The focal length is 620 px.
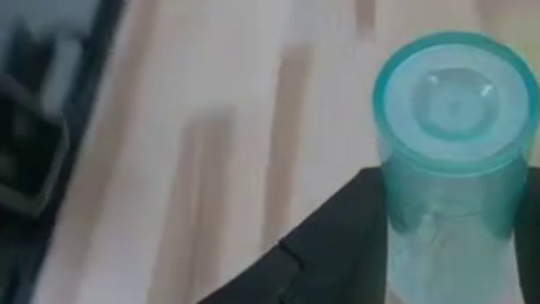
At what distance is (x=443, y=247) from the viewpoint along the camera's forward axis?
101 mm

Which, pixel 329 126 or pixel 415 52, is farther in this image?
pixel 329 126

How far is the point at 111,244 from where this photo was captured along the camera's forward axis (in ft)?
0.86

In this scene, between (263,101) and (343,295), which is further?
(263,101)

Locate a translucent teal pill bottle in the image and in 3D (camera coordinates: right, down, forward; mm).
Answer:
[451, 168], at (25, 2, 84)

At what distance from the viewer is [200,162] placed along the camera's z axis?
26.2cm

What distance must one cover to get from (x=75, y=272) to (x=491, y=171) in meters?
0.21

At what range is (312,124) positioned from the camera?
0.25 m

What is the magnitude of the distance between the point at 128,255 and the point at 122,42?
120 mm

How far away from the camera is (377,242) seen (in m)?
0.09

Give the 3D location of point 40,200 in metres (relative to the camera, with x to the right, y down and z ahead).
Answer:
(-0.090, 0.018, 0.275)

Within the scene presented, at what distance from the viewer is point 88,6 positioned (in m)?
0.36

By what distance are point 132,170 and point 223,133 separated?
42 mm

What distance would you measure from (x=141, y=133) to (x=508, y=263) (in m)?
0.20

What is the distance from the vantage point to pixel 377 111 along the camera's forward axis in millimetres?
91

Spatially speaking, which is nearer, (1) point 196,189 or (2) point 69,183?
(1) point 196,189

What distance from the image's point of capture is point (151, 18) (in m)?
0.33

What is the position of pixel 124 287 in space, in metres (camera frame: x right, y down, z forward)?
(-0.051, 0.049, 0.248)
